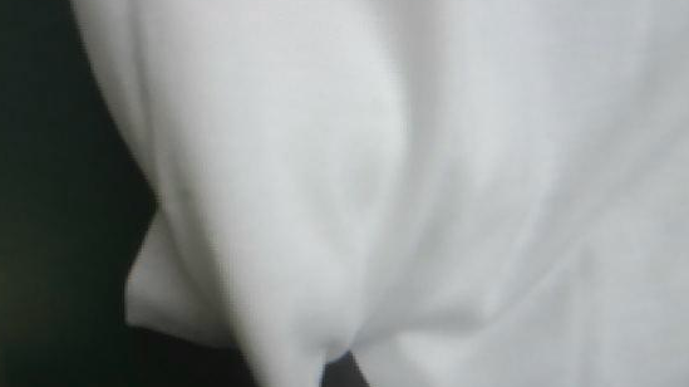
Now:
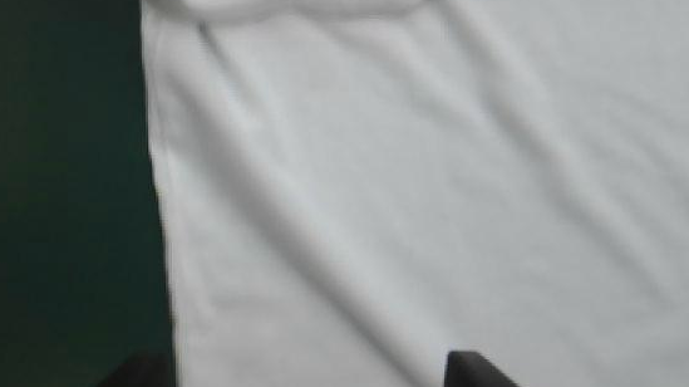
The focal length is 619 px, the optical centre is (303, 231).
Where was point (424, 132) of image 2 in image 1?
out of view
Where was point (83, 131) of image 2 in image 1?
out of view
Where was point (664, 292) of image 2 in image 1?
out of view
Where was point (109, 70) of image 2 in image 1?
out of view
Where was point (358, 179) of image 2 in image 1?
out of view
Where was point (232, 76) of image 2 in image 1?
out of view
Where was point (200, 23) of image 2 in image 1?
out of view
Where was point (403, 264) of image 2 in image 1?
out of view
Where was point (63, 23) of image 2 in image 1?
out of view
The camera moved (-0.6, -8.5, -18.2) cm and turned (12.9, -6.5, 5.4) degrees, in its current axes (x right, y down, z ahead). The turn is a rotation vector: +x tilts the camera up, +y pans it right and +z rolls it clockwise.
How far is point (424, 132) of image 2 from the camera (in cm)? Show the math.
Same point in image 1: out of view, so can't triangulate
Estimated depth ~ 33.2 cm
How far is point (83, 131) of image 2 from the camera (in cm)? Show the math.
Same point in image 1: out of view, so can't triangulate
Estimated depth ~ 33.0 cm
